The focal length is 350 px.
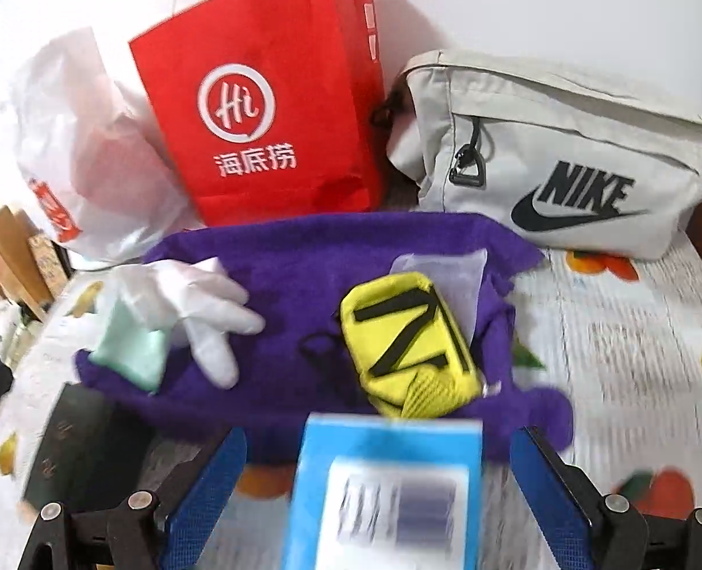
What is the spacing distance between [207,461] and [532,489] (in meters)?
0.093

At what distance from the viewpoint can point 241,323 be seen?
267mm

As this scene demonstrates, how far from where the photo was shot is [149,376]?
9.98 inches

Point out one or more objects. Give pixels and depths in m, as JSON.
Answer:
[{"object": "purple towel", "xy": [285, 262], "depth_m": 0.348}, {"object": "red Haidilao bag", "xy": [261, 95], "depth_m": 0.288}]

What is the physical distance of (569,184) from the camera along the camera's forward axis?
0.257 m

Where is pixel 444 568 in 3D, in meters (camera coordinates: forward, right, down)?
(0.108, 0.037, 0.116)

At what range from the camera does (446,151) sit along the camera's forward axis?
0.999 ft

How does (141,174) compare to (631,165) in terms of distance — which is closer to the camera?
(631,165)

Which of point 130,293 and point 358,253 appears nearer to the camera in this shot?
point 130,293

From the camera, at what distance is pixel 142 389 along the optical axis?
25.0 centimetres

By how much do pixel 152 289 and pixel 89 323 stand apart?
208 millimetres

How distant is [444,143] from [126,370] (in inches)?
13.56

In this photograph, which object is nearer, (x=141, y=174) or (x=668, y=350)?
(x=668, y=350)

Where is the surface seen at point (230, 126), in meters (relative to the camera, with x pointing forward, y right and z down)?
(0.317, -0.121, -0.162)

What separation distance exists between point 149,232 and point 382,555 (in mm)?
427

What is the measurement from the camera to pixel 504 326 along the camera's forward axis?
21.9cm

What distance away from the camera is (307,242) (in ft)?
1.140

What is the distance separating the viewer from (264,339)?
0.929 feet
